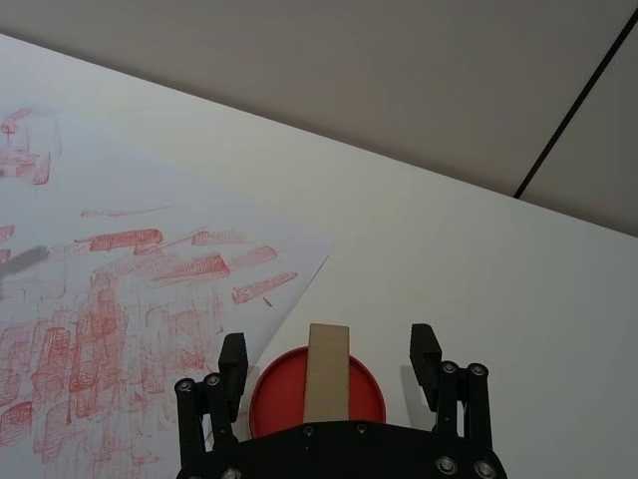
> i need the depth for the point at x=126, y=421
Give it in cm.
It's about 18.8 cm away.
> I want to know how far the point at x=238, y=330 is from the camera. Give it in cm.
I'd say 22.3 cm.
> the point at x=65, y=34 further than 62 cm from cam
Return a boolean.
False
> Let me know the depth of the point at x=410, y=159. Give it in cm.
Roughly 32.5 cm.
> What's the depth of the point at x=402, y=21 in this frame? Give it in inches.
10.0 in from the camera.
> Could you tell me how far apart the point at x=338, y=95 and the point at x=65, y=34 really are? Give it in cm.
My estimate is 27.6 cm.
